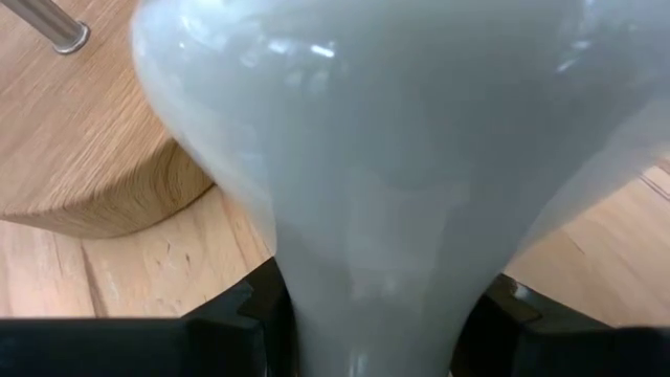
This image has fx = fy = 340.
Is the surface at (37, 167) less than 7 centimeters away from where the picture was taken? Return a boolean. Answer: false
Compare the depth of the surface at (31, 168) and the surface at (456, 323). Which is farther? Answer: surface at (31, 168)
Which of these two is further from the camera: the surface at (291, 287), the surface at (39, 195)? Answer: surface at (39, 195)
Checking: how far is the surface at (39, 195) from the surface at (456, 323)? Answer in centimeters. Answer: 16.6
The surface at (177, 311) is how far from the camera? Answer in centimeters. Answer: 15.2
